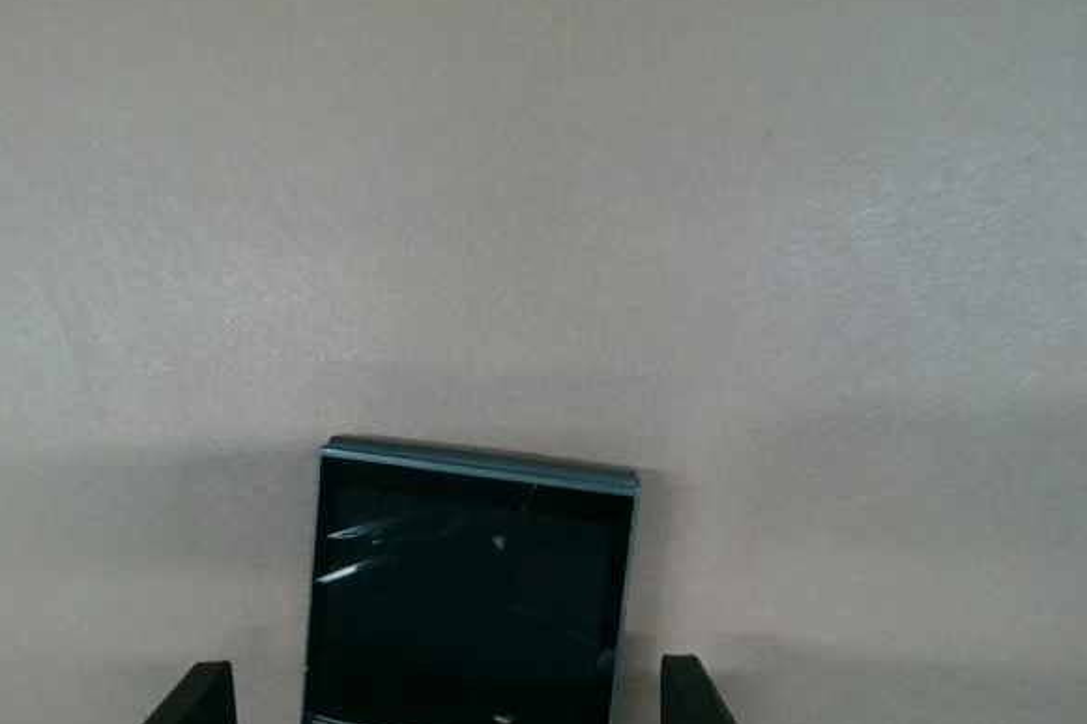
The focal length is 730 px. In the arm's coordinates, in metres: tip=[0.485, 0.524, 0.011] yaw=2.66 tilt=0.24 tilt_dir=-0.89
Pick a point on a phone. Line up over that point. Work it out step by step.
Phone: pixel (464, 593)
Going straight down, the gripper lands at: (449, 672)
Offset right in the image ~ 0.006 m
Offset up in the image ~ 0.020 m
Image right, in the arm's axes = (cos(yaw), sin(yaw)) = (cos(2.66), sin(2.66)) = (-0.886, 0.463)
Image up, in the arm's axes = (-sin(yaw), cos(yaw)) = (-0.463, -0.886)
Move = offset right * image right + offset up * image up = 0.006 * (-0.886, 0.463) + 0.020 * (-0.463, -0.886) = (-0.015, -0.015) m
Goal = tip + move = (0.485, 0.524) + (-0.015, -0.015) = (0.470, 0.509) m
Length of the move = sqrt((-0.015)**2 + (-0.015)**2) = 0.021 m
Lined up already (within 0.02 m)? 0.021 >= 0.02, so no
